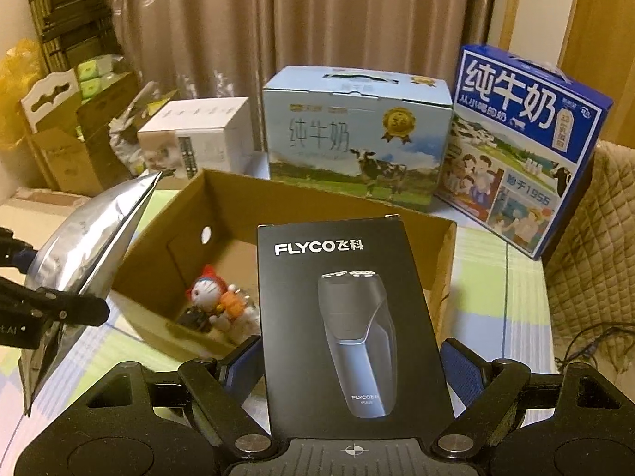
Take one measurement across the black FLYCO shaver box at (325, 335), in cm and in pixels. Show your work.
True size ≈ 6.4 cm
Endpoints: (263, 340), (432, 327)
Apparent size = √((432 − 263)² + (340 − 327)²) = 169 px
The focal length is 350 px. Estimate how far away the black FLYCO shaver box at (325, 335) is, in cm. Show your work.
Depth = focal length × true size ÷ apparent size = 350 × 6.4 ÷ 169 = 13.3 cm
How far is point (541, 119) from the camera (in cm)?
37.7
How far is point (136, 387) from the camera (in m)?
0.068
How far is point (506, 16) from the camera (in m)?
0.631
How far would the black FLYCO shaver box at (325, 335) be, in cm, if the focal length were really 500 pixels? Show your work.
Depth = focal length × true size ÷ apparent size = 500 × 6.4 ÷ 169 = 18.9 cm
